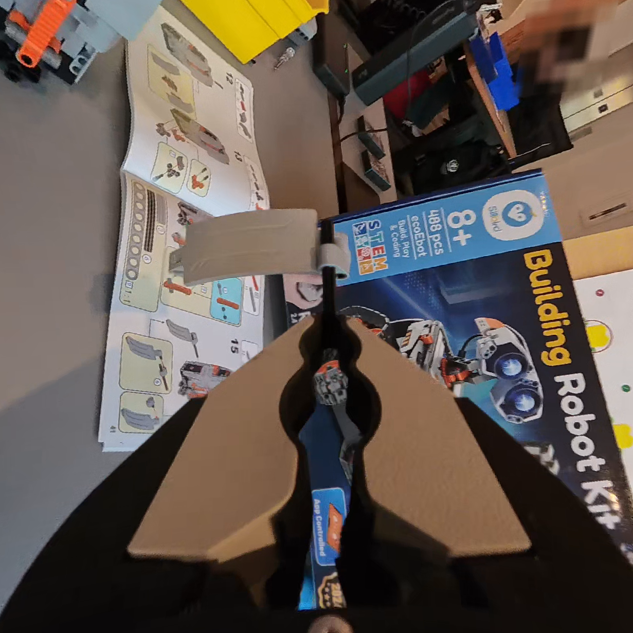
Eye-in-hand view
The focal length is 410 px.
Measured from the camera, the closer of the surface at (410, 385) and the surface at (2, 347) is the surface at (410, 385).
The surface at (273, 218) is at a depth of 152 millimeters.
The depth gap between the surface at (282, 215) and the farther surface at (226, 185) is 201 millimeters.
